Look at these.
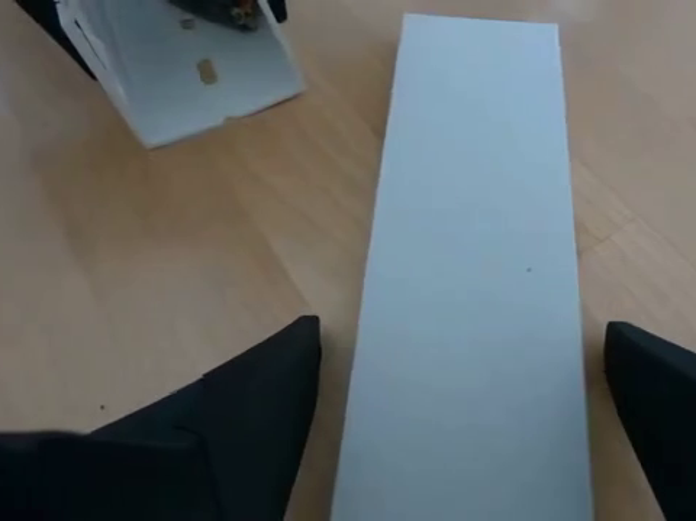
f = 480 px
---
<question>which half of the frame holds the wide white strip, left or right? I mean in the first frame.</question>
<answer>right</answer>
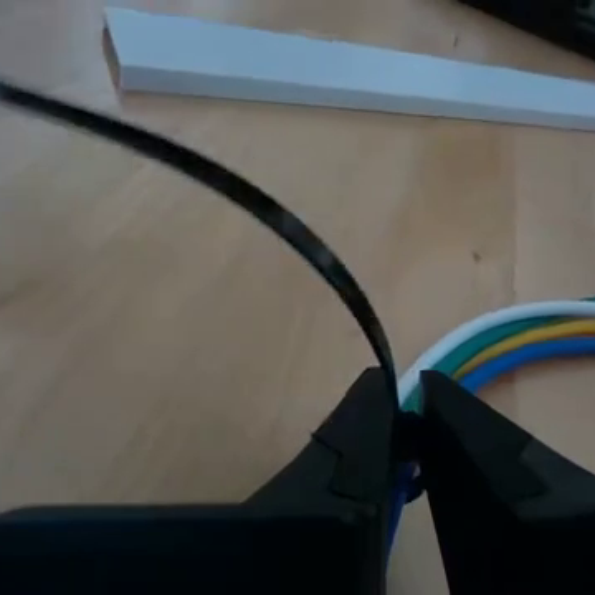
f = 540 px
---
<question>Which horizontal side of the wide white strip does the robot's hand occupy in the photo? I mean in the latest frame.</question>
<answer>right</answer>
